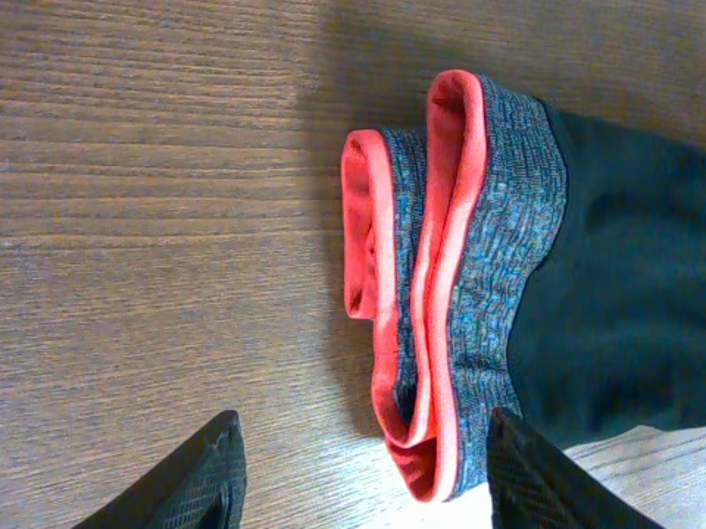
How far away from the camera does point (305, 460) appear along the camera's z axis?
204 millimetres

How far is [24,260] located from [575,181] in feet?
0.65

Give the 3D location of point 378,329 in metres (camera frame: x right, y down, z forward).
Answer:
(0.010, 0.025, 0.185)

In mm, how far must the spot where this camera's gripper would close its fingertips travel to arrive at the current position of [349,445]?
125

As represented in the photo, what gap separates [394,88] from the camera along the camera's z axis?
0.648 ft

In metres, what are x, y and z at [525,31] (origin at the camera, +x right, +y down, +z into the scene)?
(0.081, -0.109, 0.219)

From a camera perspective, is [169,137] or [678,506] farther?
[678,506]

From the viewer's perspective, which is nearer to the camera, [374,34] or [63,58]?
[63,58]

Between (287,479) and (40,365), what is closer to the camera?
(40,365)

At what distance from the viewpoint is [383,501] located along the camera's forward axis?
22.2cm

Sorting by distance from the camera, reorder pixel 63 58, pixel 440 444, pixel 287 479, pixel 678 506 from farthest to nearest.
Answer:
pixel 678 506, pixel 287 479, pixel 440 444, pixel 63 58

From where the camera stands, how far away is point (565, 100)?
23.3 centimetres

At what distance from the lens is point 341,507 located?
0.702 ft

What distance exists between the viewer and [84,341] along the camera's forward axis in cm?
16.6

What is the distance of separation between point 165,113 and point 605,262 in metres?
0.21

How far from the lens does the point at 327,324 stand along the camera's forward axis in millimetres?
200

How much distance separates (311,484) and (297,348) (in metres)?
0.06

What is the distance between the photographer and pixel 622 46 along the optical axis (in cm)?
24.3

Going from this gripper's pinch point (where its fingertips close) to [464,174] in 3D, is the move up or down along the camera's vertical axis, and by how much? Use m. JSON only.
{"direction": "up", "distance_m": 0.065}

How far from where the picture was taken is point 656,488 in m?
0.30

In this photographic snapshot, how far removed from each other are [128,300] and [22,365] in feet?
0.12

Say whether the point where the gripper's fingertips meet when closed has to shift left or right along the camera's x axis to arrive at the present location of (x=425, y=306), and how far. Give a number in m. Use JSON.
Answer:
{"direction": "right", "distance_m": 0.025}

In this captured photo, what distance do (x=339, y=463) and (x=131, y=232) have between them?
0.13 metres

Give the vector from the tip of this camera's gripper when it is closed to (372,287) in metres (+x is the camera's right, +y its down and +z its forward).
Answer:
(0.006, -0.025, 0.091)

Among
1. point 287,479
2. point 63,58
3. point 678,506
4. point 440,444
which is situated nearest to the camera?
point 63,58

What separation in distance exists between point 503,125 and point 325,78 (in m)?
0.07

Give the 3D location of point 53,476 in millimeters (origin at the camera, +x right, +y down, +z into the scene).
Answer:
(-104, 74, 168)
